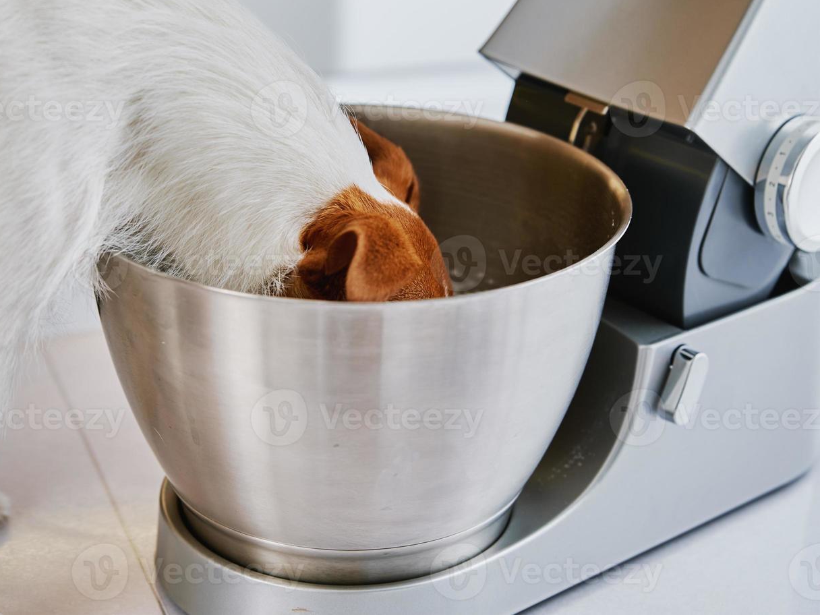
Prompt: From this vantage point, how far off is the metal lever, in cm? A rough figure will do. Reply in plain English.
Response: Its depth is about 65 cm.

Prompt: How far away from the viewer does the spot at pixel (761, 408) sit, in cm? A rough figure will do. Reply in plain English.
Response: Maybe 71 cm.

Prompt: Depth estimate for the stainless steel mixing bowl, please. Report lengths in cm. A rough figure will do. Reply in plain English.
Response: It's about 54 cm away.

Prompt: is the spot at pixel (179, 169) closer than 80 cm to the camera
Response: Yes.

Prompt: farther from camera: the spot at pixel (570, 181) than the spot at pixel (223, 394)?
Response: Yes.

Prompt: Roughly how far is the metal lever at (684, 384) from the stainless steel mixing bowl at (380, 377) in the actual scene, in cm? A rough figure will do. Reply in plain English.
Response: About 19 cm, straight-line.

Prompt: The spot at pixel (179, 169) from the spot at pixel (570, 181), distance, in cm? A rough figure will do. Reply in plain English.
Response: My estimate is 21 cm.

